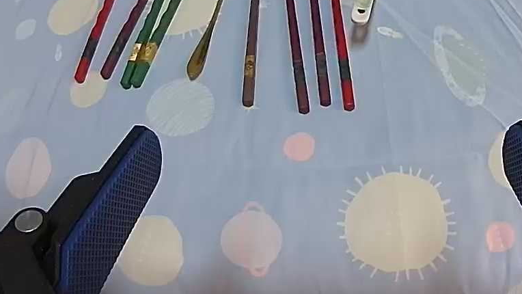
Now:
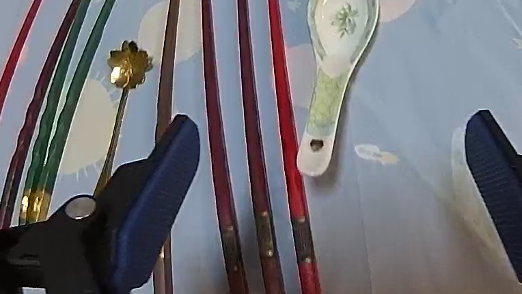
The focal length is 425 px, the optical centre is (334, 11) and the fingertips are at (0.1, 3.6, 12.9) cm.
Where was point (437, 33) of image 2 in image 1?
out of view
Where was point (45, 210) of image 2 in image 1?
[153, 55]
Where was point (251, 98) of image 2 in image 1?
out of view
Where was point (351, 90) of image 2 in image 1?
out of view
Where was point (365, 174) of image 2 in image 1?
[383, 41]
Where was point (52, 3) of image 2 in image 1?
out of view
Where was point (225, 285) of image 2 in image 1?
[293, 95]
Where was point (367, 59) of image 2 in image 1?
out of view
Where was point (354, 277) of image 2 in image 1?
[374, 97]
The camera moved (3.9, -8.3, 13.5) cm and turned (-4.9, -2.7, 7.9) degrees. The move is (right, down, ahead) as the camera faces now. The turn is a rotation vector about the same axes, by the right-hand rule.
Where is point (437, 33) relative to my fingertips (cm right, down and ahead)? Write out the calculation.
In image 1: out of view, so can't triangulate
Depth ~ 21.7 cm
Right of the camera ~ 5.4 cm
Down from the camera ~ 1.2 cm
Offset = (right, down, depth) - fingertips = (5.4, 1.2, 21.7) - (0.1, 3.6, 12.9) = (5.3, -2.4, 8.8) cm
Between the fingers? no
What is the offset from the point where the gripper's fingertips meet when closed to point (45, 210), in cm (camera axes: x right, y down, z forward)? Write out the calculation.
In image 1: (153, 55)
Lens distortion: too large to triangulate
Depth ~ 17.3 cm
Right of the camera ~ -15.8 cm
Down from the camera ~ 10.9 cm
Offset = (right, down, depth) - fingertips = (-15.8, 10.9, 17.3) - (0.1, 3.6, 12.9) = (-15.9, 7.3, 4.4) cm
Between the fingers? no
